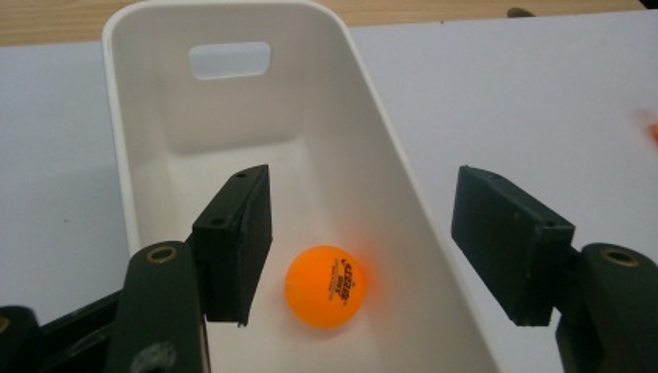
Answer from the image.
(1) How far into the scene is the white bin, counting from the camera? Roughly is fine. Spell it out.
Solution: Twenty-one centimetres.
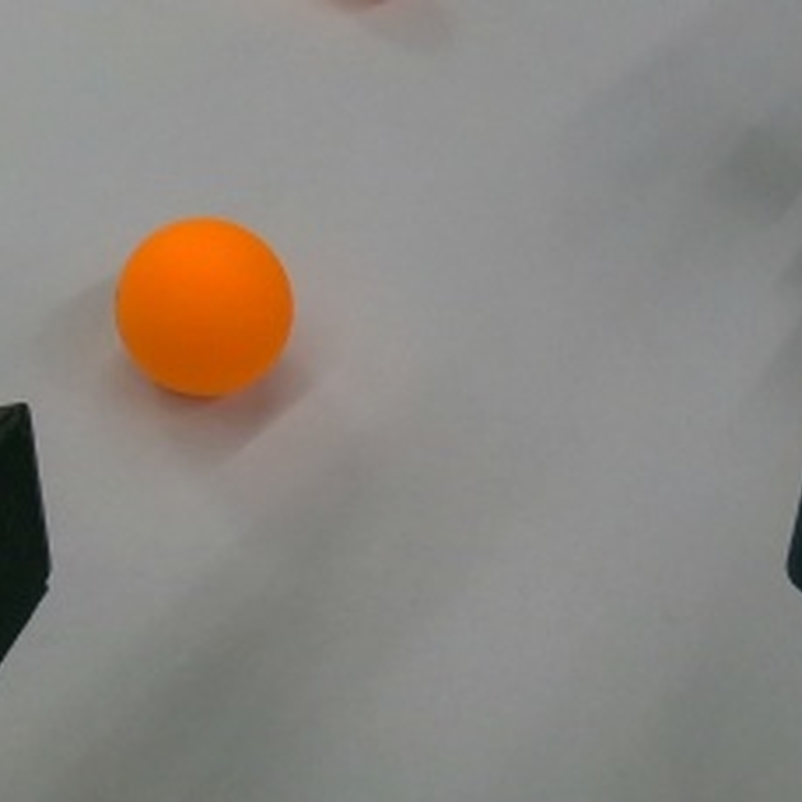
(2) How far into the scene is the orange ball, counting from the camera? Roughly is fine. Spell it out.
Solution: Sixteen centimetres.
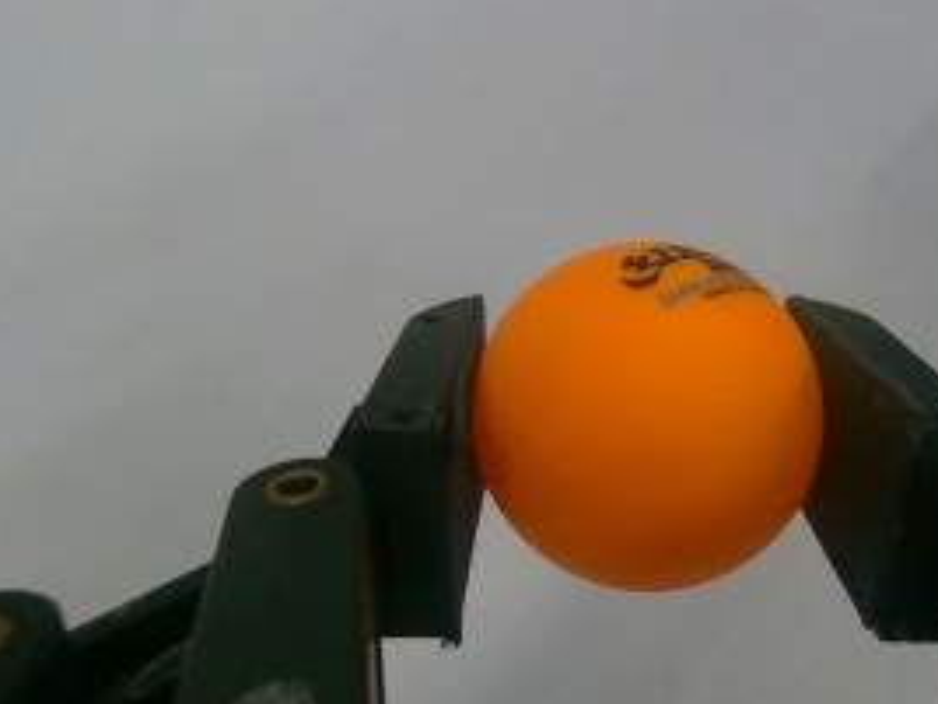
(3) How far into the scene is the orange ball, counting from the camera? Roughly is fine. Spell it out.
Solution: Eight centimetres.
